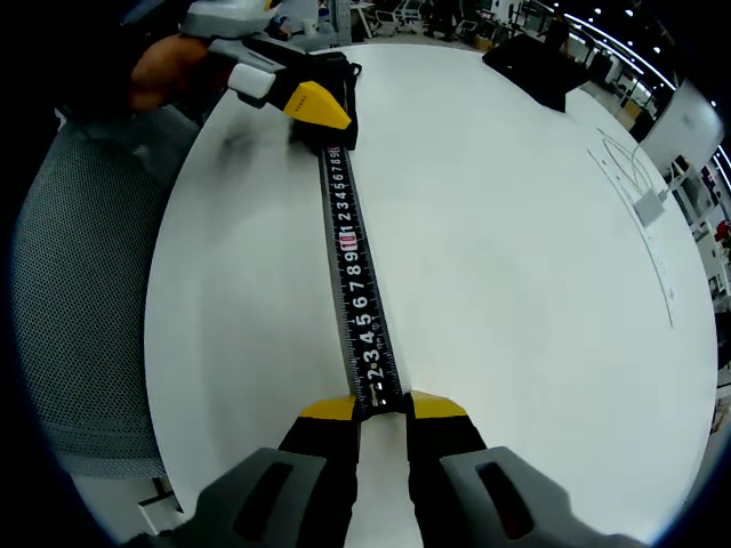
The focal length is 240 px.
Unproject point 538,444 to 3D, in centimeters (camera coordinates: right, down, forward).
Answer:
(11.0, 11.0, 10.7)

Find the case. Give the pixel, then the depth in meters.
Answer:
(331,85), 0.135 meters

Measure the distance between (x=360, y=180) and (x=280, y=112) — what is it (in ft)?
0.57

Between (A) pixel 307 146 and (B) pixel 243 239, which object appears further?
(A) pixel 307 146

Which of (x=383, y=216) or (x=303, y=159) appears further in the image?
(x=303, y=159)

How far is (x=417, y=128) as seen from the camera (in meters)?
0.21

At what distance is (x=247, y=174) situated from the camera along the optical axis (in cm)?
18.7

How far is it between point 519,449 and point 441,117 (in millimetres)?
313

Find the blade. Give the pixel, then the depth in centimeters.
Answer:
[351, 274], 13.7 centimeters

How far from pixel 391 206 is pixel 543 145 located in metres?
0.23

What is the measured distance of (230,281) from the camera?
149 mm

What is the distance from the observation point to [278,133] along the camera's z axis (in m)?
0.21

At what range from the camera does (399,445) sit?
0.11m

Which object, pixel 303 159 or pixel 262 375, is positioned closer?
pixel 262 375

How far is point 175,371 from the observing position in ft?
0.40

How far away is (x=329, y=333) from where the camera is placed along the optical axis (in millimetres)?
137

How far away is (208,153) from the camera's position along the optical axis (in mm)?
208

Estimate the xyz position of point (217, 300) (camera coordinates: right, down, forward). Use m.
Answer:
(-0.110, 0.014, 0.143)

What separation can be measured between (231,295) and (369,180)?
0.436 feet
